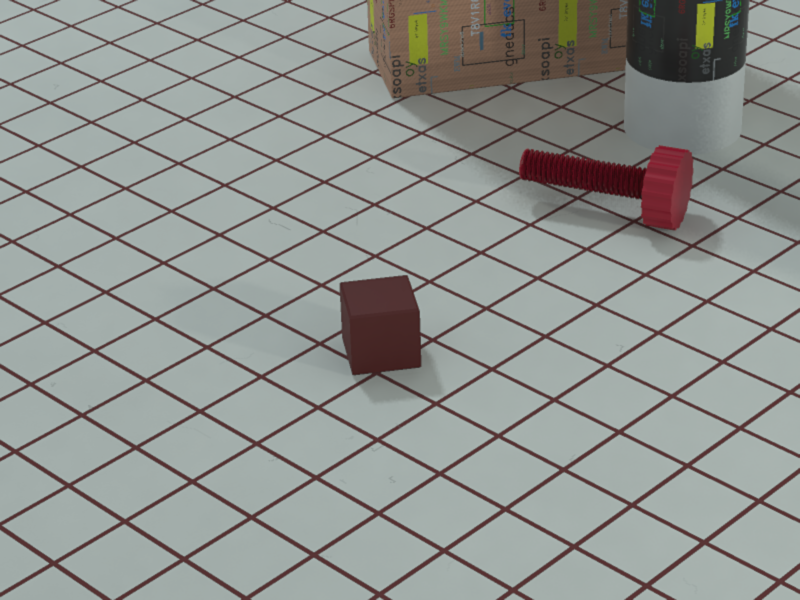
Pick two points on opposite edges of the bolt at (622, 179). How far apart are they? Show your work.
Physical size ≈ 8.2 cm
Edges: (520, 163), (690, 191)
Apparent size = √((690 − 520)² + (191 − 163)²) = 172 px
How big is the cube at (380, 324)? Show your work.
Physical size ≈ 4.1 cm
Edges: (375, 278), (386, 371)
Apparent size = √((386 − 375)² + (371 − 278)²) = 94 px
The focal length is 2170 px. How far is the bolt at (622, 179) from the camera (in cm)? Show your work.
Distance from the camera = focal length × physical size / apparent size = 2170 × 8.2 / 172 = 103.5 cm
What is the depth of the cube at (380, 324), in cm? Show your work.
Distance from the camera = focal length × physical size / apparent size = 2170 × 4.1 / 94 = 94.6 cm
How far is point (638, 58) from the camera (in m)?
1.07
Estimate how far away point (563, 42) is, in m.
1.16
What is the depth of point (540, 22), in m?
1.15
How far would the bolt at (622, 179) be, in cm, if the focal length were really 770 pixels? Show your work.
Distance from the camera = focal length × physical size / apparent size = 770 × 8.2 / 172 = 36.7 cm
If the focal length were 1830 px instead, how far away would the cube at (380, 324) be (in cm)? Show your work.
Distance from the camera = focal length × physical size / apparent size = 1830 × 4.1 / 94 = 79.8 cm
